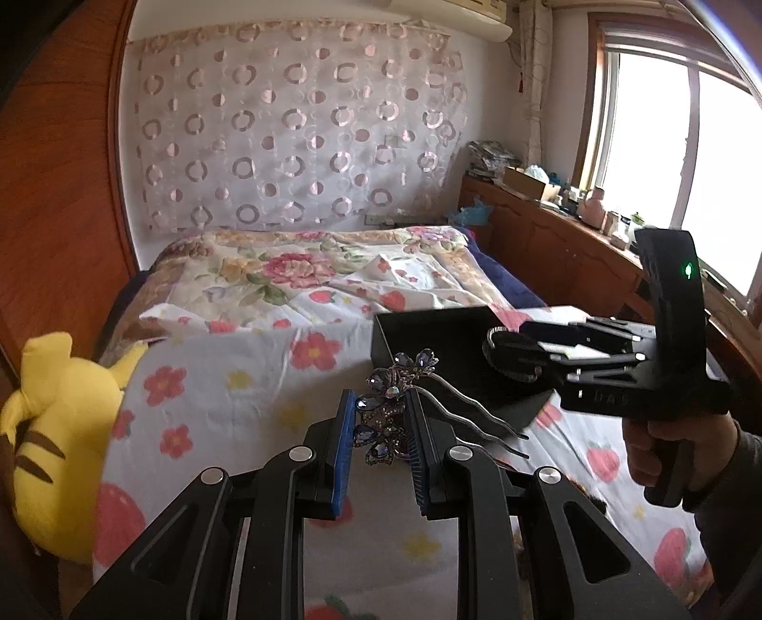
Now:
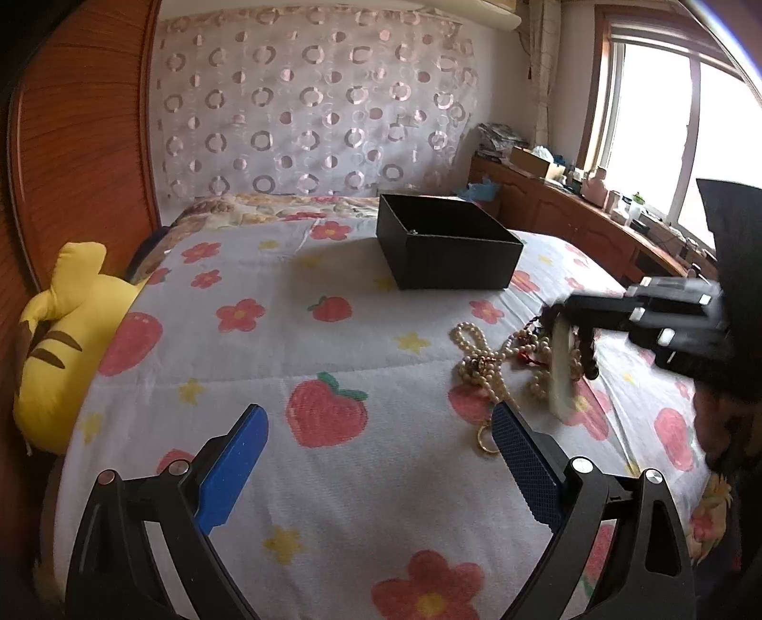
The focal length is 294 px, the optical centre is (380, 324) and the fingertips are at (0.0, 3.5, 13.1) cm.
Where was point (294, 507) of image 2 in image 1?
out of view
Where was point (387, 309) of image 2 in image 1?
[393, 502]
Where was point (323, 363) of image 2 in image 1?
[328, 585]
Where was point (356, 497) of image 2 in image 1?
out of view
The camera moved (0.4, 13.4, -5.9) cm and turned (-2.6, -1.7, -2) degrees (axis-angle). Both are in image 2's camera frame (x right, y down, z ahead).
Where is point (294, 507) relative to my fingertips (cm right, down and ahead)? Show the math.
In image 1: out of view, so can't triangulate
Estimated depth ≈ 12.2 cm
Right of the camera ≈ -4.3 cm
Down from the camera ≈ 9.2 cm
From the fingertips = (right, down, depth) − fingertips = (-4.3, 9.2, 12.2) − (0.0, 3.5, 13.1) = (-4.3, 5.7, -0.9) cm
Between the fingers? no
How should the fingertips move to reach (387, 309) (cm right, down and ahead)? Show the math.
In image 1: (393, 502)
Lens distortion: too large to triangulate
Estimated depth ≈ 25.1 cm
Right of the camera = (x − centre x) × depth / focal length = (387 − 380) × 25.1 / 294 = 0.6 cm
Down from the camera = (y − centre y) × depth / focal length = (309 − 324) × 25.1 / 294 = -1.3 cm
From the fingertips = (right, down, depth) − fingertips = (0.6, -1.3, 25.1) − (0.0, 3.5, 13.1) = (0.6, -4.8, 12.0) cm
Between the fingers? no
